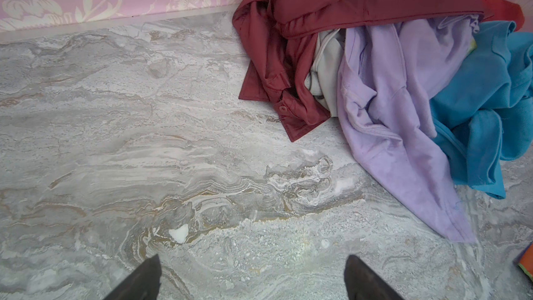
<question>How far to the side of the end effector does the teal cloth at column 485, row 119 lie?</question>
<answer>Right by 321 millimeters</answer>
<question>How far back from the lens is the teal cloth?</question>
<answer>287 millimeters</answer>
